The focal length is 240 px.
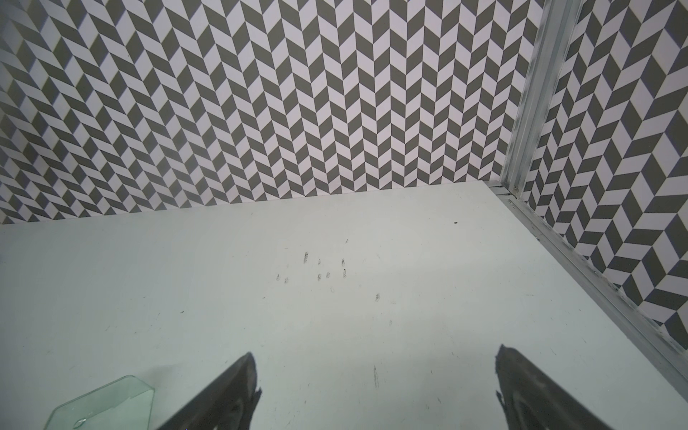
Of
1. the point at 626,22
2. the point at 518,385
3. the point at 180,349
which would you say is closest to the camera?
the point at 518,385

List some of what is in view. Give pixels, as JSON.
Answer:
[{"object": "clear mint tray", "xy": [108, 406]}]

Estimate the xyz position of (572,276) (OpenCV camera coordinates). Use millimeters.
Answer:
(265, 63, 294)

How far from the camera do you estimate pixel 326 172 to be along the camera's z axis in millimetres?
449

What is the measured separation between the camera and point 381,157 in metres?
0.44

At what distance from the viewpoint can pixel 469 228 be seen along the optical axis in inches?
14.03

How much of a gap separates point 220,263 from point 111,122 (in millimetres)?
296

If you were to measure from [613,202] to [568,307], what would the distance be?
0.15 m

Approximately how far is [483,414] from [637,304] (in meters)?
0.26

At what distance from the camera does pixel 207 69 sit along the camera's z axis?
35.1 centimetres

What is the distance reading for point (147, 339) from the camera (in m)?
0.24

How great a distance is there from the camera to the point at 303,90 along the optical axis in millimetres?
373

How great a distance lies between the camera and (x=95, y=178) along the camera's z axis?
432mm

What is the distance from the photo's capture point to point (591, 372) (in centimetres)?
19.6

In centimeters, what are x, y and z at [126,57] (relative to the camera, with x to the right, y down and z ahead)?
(-32.4, -21.5, 33.9)

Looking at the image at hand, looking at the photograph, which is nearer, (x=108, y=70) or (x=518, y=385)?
(x=518, y=385)

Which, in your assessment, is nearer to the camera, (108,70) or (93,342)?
(93,342)

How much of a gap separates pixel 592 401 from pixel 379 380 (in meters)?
0.16
